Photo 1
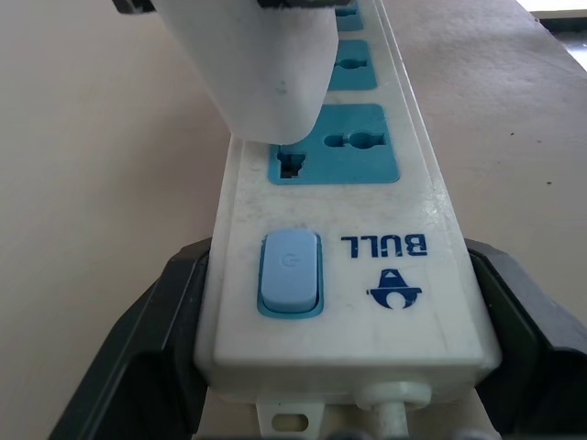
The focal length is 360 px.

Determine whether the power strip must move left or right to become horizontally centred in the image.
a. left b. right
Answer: a
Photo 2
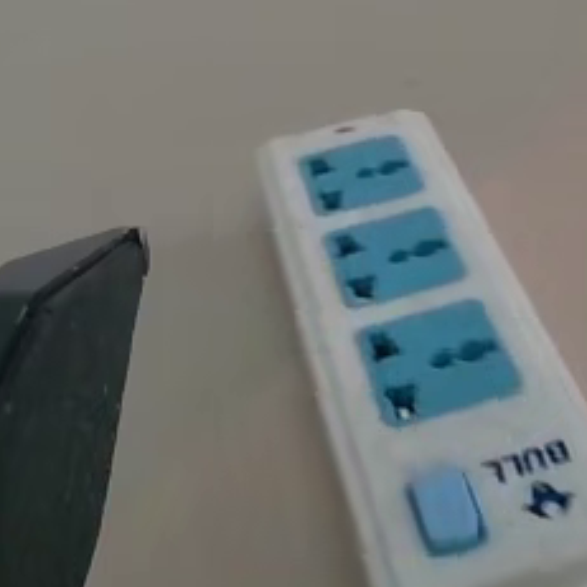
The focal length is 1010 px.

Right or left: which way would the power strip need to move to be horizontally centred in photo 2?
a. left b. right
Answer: a
